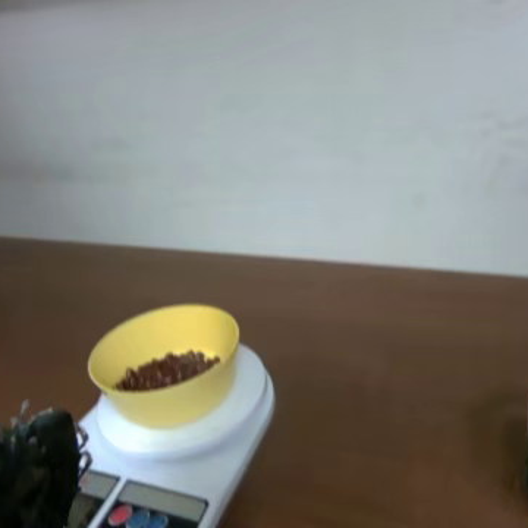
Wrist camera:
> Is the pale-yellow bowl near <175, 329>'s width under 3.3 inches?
No
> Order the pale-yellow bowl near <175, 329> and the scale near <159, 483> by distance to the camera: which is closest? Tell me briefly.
The scale, by the look of it.
